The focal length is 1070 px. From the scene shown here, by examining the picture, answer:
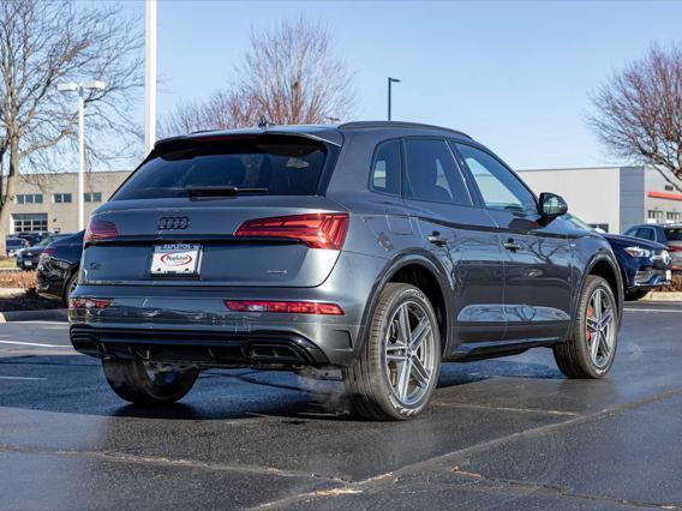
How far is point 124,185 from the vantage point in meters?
6.53

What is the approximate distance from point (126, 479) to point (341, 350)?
1435 mm

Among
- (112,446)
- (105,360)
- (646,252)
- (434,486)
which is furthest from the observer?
(646,252)

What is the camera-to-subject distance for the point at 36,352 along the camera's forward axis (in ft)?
34.3

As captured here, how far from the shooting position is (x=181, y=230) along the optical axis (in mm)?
5832

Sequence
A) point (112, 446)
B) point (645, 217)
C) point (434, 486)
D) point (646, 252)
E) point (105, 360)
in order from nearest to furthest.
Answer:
point (434, 486)
point (112, 446)
point (105, 360)
point (646, 252)
point (645, 217)

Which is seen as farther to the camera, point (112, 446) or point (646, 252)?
point (646, 252)

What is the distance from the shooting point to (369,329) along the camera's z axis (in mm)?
5827

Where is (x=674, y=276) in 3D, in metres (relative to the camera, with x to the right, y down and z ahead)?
(7.78, 0.49, 25.00)

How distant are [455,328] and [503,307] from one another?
2.03 feet

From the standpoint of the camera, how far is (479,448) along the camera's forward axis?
5395 mm

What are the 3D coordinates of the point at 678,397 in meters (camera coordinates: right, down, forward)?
(2.28, 0.96, 7.24)

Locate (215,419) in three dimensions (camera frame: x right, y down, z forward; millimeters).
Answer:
(-739, 966, 6320)

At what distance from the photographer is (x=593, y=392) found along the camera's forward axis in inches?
296

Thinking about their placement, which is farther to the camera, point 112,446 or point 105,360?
point 105,360

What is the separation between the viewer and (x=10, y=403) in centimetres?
690

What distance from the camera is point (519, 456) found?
205 inches

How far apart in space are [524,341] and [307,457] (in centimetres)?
267

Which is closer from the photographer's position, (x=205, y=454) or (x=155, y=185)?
(x=205, y=454)

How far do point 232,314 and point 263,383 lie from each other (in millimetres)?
2421

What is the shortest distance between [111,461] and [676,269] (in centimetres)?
2084

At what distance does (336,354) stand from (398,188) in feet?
4.07

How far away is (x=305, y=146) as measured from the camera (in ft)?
20.1
